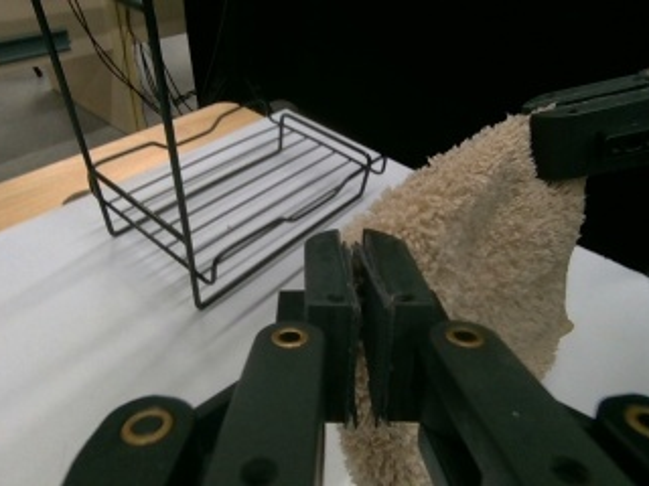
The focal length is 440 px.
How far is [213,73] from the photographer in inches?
54.11

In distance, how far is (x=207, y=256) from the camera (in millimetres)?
340

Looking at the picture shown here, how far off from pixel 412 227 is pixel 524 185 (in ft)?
0.21

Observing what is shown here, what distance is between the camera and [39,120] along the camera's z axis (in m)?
1.61

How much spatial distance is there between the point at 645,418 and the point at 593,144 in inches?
4.49

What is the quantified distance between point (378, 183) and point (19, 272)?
0.32 m

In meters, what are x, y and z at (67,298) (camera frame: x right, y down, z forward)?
(-0.176, 0.038, 0.293)

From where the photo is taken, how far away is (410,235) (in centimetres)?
11.4

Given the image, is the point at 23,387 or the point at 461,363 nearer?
the point at 461,363

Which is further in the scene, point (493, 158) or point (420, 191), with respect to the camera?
point (493, 158)

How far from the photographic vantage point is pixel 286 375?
0.06 m

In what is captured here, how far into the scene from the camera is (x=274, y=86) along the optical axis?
5.158ft

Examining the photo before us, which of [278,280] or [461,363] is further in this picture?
[278,280]

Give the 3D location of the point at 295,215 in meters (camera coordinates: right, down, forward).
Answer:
(-0.027, -0.024, 0.391)

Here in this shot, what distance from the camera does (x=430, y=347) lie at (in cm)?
6.9

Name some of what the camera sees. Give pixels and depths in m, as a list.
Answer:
- towel (483, 252): 0.154 m

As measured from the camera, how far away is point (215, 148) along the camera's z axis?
18.06 inches

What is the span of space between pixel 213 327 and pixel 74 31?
1349 millimetres
